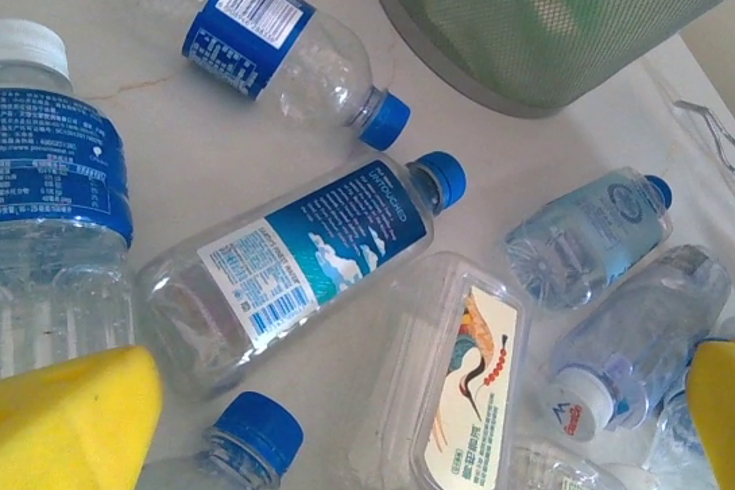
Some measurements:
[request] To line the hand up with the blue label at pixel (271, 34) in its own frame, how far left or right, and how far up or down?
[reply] left by 6.9 cm, up by 2.4 cm
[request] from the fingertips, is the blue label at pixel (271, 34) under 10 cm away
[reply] no
